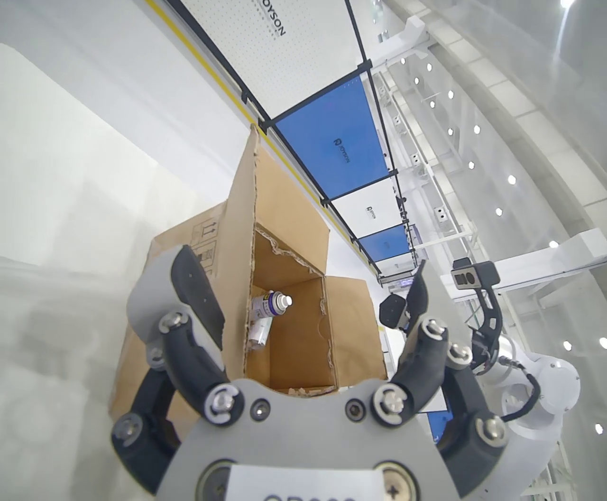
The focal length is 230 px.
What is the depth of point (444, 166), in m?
6.348
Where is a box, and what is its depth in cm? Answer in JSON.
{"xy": [266, 239], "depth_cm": 37.6}
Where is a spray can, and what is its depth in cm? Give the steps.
Location: (272, 303)
Edges: (267, 293), (272, 316)
Size in pixels = sqrt((272 - 267)^2 + (316 - 293)^2) = 24 px
True size: about 4.5 cm
Distance from the camera = focal length * true size / size in pixels = 230 * 4.5 / 24 = 43.1 cm
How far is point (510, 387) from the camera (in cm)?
30.2
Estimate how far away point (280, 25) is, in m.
1.582
